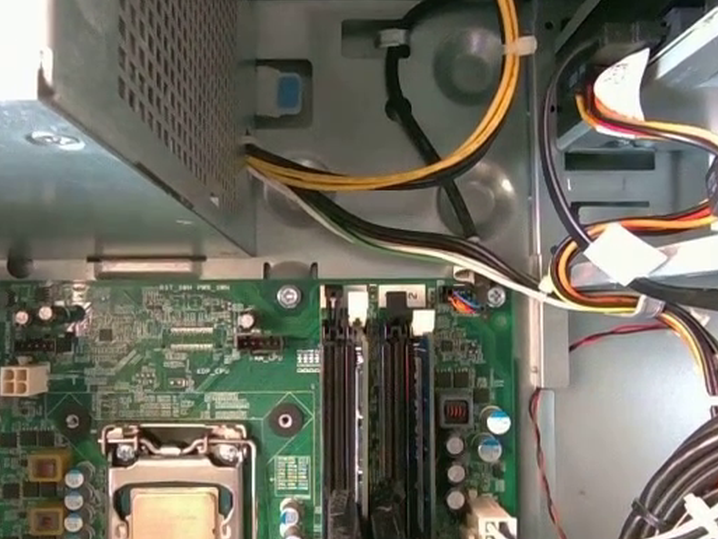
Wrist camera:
Input: Tell me how far it is between the surface at (296, 524) and the surface at (690, 535). A rough figure will do.
Output: 117 millimeters
Input: Tell me how far it is between the surface at (605, 304) and the surface at (98, 221). A rough figure will do.
Output: 150 millimeters
Input: Tell me how far it is between the surface at (112, 7) and the surface at (515, 357). A rough figure will do.
Output: 173 millimeters
Input: How much distance separates the camera from the surface at (515, 357)? A rough figure will do.
Output: 204 millimeters
